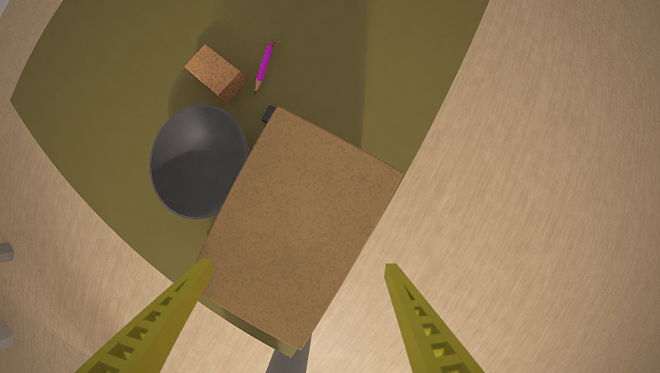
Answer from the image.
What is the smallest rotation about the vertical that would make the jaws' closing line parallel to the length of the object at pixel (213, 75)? Roughly 40°
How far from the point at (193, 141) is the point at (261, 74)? Roughly 5.3 inches
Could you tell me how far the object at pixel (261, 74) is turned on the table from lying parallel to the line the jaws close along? Roughly 78°
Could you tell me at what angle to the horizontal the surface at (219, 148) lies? Roughly 2°
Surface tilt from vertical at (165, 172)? Roughly 29°
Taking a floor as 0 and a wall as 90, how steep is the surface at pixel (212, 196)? Roughly 39°
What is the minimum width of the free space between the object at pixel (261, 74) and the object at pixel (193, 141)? Roughly 2.2 inches
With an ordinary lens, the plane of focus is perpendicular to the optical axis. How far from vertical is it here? Roughly 88°
